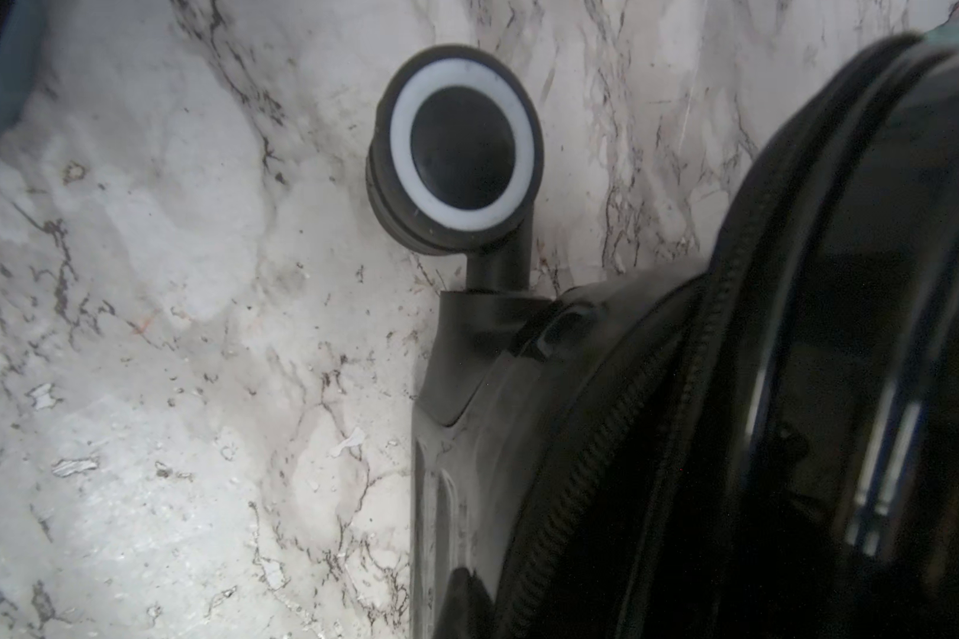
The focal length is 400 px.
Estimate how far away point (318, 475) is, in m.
0.16
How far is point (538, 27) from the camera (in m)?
0.17
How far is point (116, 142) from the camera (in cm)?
12.1
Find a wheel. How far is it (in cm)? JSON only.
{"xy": [452, 176], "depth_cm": 12.2}
